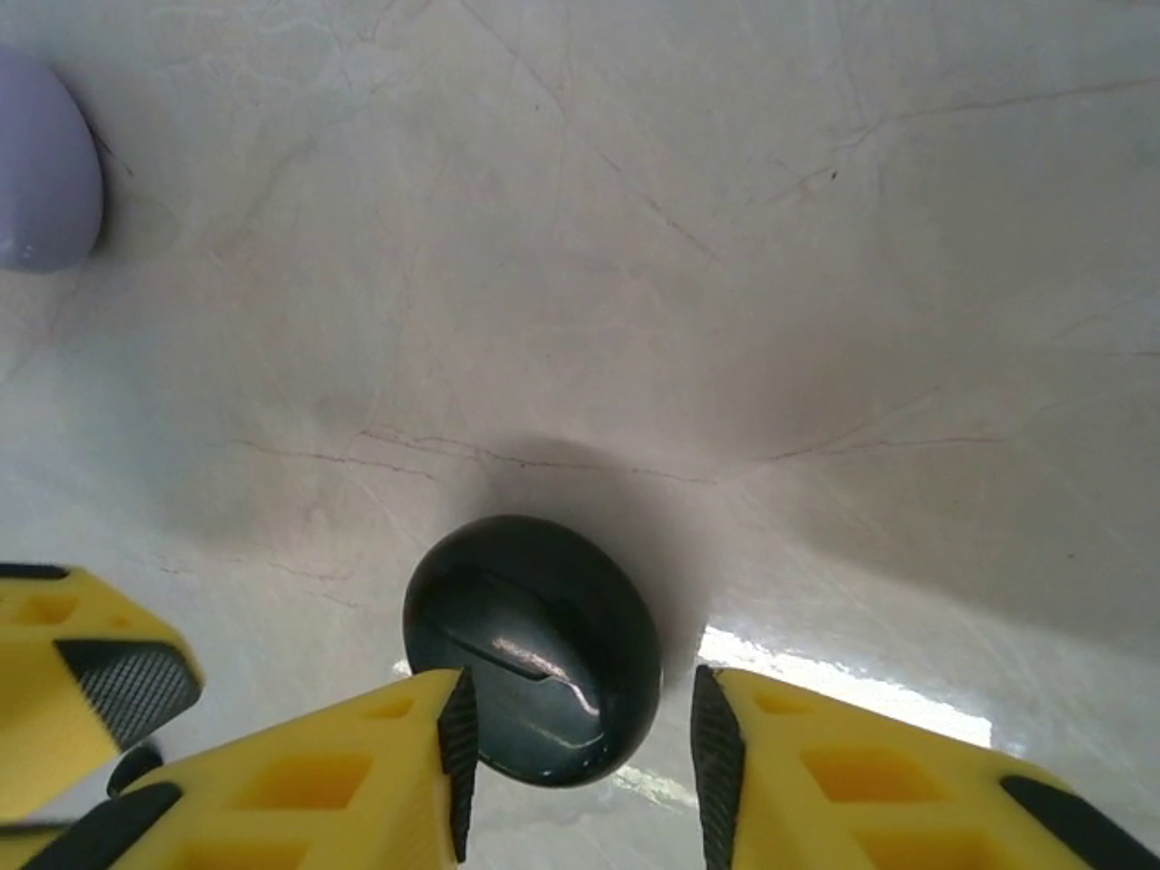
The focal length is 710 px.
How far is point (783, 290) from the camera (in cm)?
9.7
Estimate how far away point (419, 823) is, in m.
0.065
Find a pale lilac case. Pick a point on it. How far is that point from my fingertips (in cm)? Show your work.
Where the fingertips would meet: at (582, 705), depth ≈ 9.3 cm
Pale lilac case: at (37, 182), depth ≈ 15.0 cm
Ahead = object depth − fingertip depth = 15.0 − 9.3 = 5.7 cm
Right of the fingertips ≈ -11.5 cm
Down from the fingertips ≈ -8.9 cm
Straight-line distance = √(ahead² + right² + down²) = √(5.7² + (-11.5)² + (-8.9)²) = 15.6 cm
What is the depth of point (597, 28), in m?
0.098
